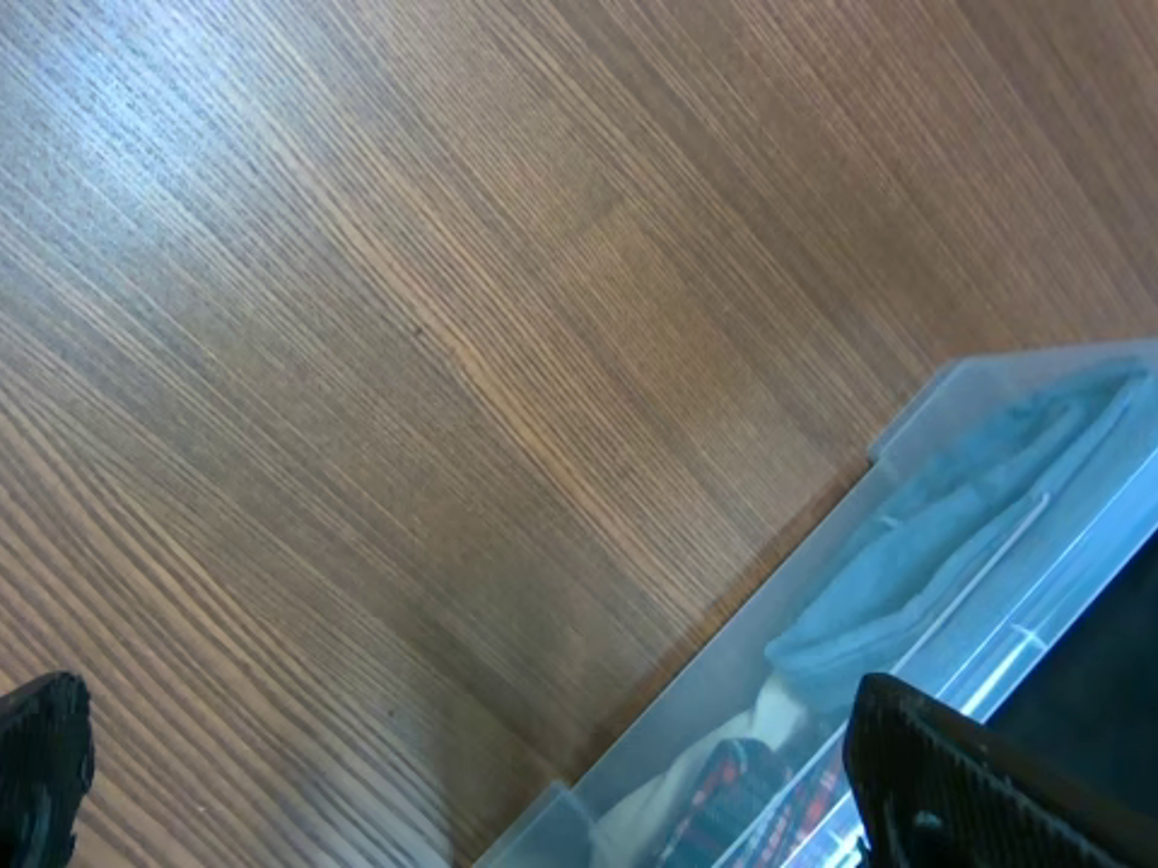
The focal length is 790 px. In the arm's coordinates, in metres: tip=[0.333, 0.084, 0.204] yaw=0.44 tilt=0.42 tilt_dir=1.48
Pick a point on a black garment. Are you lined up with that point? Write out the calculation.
Black garment: pixel (1125, 710)
Spot straight below the gripper: (349, 468)
Error right in the picture ≈ 0.248 m
Error up in the picture ≈ -0.072 m
Picture right, in the arm's axes = (cos(yaw), sin(yaw)) = (cos(0.44), sin(0.44)) = (0.905, 0.426)
Picture up, in the arm's axes = (-sin(yaw), cos(yaw)) = (-0.426, 0.905)
Move = error right · picture right + error up · picture up = 0.248 · (0.905, 0.426) + (-0.072) · (-0.426, 0.905) = (0.255, 0.040) m
New position = tip + move = (0.333, 0.084) + (0.255, 0.040) = (0.588, 0.124) m
Length of the move = √(0.255² + 0.040²) = 0.258 m
Lined up (within 0.02 m)? 0.258 ≥ 0.02, so no
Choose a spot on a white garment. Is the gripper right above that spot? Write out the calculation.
White garment: pixel (630, 828)
Spot straight below the gripper: (349, 468)
Error right in the picture ≈ 0.111 m
Error up in the picture ≈ -0.147 m
Picture right, in the arm's axes = (cos(yaw), sin(yaw)) = (cos(0.44), sin(0.44)) = (0.905, 0.426)
Picture up, in the arm's axes = (-sin(yaw), cos(yaw)) = (-0.426, 0.905)
Move = error right · picture right + error up · picture up = 0.111 · (0.905, 0.426) + (-0.147) · (-0.426, 0.905) = (0.163, -0.086) m
New position = tip + move = (0.333, 0.084) + (0.163, -0.086) = (0.496, -0.002) m
Length of the move = √(0.163² + (-0.086)²) = 0.184 m
Lined up (within 0.02 m)? 0.184 ≥ 0.02, so no
